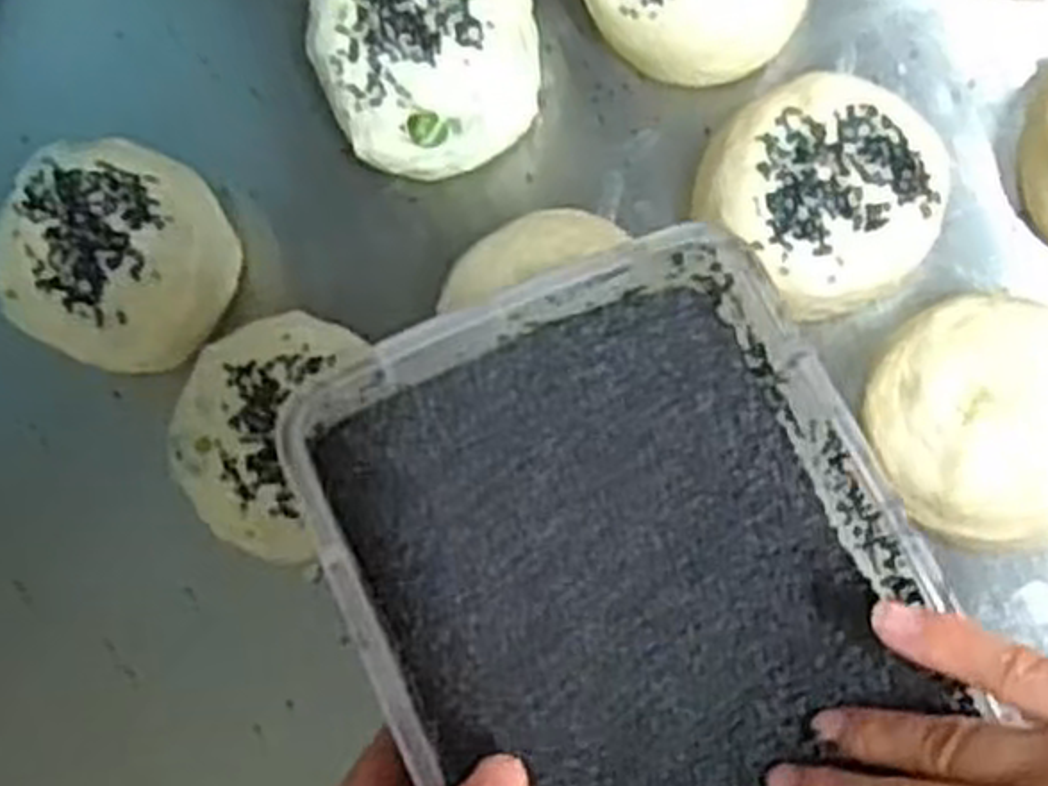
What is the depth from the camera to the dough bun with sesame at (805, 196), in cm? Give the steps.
Edges: (745, 105), (915, 272)
True size across the view ~ 7.9 cm
Size in pixels = sqrt((915 - 745)**2 + (272 - 105)**2) = 238 px
Focal length ~ 1350 px
Depth = focal length * true size / size in pixels = 1350 * 7.9 / 238 = 44.8 cm
